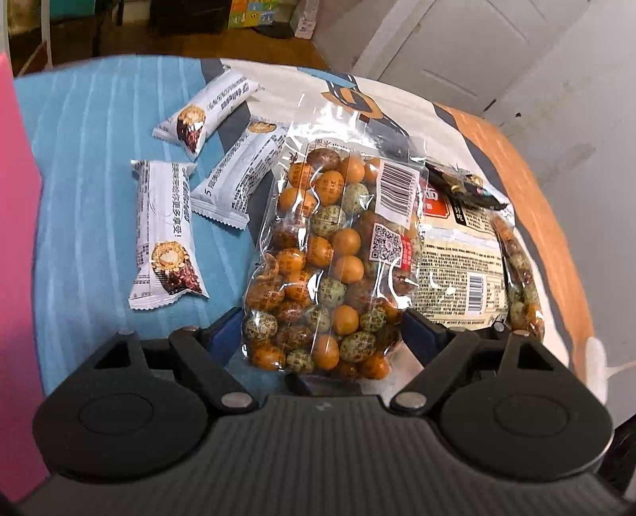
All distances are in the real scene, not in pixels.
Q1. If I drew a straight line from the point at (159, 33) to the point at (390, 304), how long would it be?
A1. About 143.4 cm.

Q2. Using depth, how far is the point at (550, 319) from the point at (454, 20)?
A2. About 122.4 cm.

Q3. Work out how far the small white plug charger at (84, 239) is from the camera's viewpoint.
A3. Not in view.

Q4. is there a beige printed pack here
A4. Yes.

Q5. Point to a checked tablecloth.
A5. No checked tablecloth visible.

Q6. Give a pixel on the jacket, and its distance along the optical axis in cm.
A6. No jacket visible.

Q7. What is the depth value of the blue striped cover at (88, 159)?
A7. About 16.2 cm.

